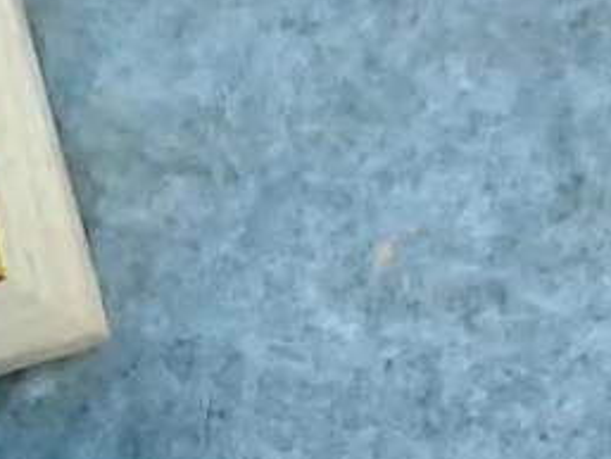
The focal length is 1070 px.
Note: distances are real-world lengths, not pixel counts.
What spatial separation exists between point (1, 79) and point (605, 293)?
3.24 inches

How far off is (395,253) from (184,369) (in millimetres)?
32

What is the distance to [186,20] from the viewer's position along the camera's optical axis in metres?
0.15

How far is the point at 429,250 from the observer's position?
14.2cm

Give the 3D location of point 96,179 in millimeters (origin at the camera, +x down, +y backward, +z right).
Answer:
(-7, -144, -28)

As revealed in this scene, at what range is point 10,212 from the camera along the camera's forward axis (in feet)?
0.44

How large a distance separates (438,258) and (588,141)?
26mm

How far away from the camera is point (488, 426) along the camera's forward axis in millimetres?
137

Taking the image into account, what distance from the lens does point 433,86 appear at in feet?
0.48

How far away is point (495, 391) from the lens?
138mm

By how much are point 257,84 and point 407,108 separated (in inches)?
0.80

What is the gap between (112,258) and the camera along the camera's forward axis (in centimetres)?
14.1

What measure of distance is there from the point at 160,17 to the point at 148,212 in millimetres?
27

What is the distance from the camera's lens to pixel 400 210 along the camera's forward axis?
14.3 centimetres

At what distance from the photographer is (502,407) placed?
5.40 inches

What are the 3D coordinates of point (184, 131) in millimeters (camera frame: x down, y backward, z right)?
(-13, -146, -16)

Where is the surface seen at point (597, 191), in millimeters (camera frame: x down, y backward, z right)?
(-5, -144, 39)
